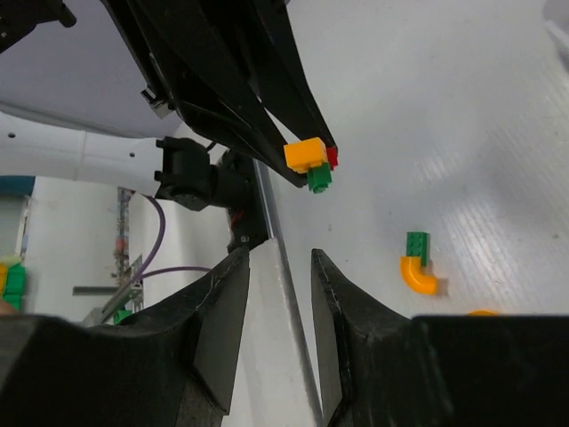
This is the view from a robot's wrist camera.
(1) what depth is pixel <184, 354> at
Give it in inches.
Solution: About 2.6 inches.
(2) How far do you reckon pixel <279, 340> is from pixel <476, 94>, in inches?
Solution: About 14.0 inches.
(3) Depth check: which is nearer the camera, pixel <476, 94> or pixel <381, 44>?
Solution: Pixel <476, 94>.
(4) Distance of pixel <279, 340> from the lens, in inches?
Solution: About 17.8 inches.
